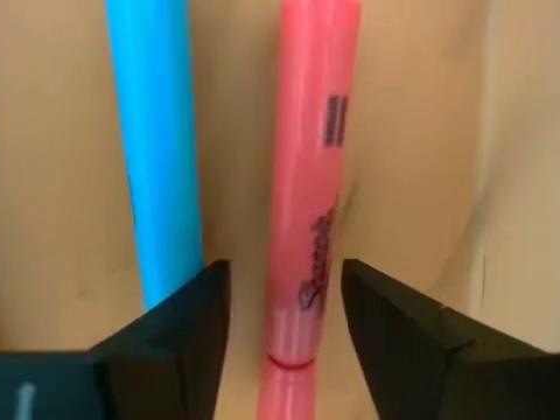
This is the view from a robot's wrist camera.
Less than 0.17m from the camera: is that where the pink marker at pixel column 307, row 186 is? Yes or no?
yes
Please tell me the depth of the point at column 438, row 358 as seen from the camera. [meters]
roughly 0.062m
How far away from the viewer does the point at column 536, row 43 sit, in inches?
roughly 4.3in
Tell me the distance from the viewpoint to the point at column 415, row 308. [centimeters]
roughly 7.5cm
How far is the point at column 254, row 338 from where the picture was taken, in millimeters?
roughly 123mm
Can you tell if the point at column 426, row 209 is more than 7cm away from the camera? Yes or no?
yes
